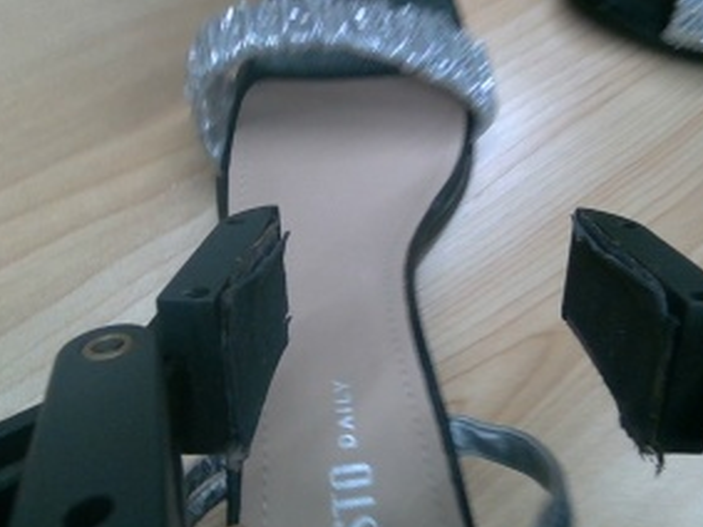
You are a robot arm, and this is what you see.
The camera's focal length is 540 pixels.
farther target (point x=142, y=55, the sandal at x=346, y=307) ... Point x=142, y=55.
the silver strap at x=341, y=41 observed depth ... 15.2 centimeters.
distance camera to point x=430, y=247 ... 18.5 centimeters.
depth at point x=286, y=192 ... 16.6 centimeters.
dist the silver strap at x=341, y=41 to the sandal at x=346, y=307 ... 7.5 centimeters.
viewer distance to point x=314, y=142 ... 17.6 centimeters.
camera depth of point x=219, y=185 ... 17.3 centimeters.
